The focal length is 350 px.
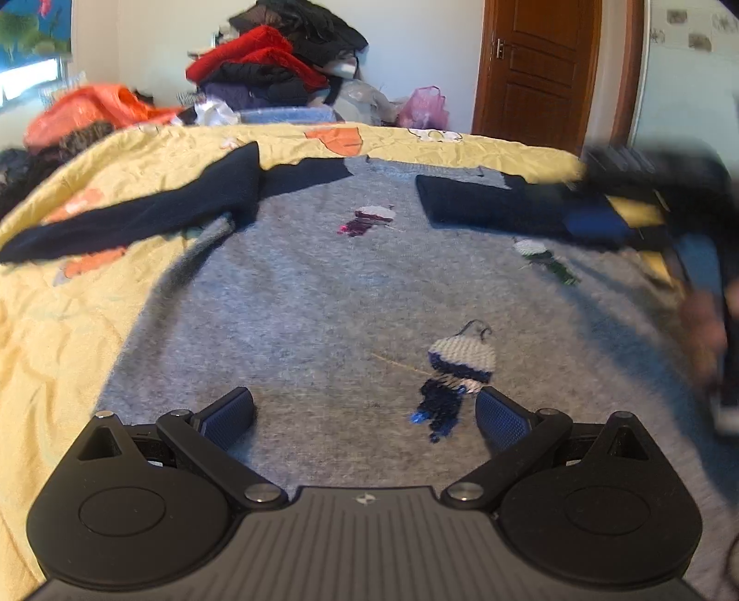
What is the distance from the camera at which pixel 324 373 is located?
17.6 centimetres

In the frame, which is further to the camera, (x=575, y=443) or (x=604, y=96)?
(x=604, y=96)

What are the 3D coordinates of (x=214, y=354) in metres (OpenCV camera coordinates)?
(-0.084, 0.026, 0.181)

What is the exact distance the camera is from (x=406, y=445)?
14.5 centimetres

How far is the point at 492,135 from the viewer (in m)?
2.043

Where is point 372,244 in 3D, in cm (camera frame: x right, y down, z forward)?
(0.6, -5.1, 27.6)

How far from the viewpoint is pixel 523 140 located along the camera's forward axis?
2056 mm

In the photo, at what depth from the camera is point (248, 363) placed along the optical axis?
0.178 m

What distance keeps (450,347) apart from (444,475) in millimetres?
78

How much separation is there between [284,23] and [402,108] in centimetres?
85.5

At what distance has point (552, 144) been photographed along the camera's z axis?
205.5 centimetres

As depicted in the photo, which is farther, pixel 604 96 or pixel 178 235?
pixel 604 96

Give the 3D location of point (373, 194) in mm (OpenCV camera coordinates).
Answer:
(10, -119, 352)

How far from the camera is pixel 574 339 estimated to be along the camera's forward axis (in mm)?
199

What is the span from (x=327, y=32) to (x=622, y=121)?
5.118ft

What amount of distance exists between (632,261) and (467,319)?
0.740 ft

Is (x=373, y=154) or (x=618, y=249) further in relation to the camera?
(x=373, y=154)

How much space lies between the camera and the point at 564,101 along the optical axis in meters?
1.830

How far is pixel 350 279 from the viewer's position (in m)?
0.240

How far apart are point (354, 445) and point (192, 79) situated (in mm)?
1989

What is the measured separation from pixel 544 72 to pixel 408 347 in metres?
2.531

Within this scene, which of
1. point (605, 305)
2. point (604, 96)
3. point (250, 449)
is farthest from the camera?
point (604, 96)

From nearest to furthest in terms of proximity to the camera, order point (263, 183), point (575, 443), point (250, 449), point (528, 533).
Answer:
1. point (528, 533)
2. point (575, 443)
3. point (250, 449)
4. point (263, 183)
